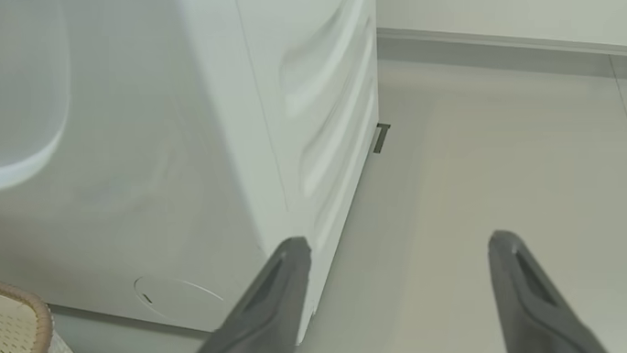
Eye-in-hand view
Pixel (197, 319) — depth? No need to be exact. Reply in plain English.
Close to 508 mm.
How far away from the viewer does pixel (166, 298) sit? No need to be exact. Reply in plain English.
Its depth is about 488 mm.
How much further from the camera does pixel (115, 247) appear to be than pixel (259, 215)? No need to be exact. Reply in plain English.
Close to 80 mm.
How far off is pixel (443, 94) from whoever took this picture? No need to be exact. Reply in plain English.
It's 856 mm away.
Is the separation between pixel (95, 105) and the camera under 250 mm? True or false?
False
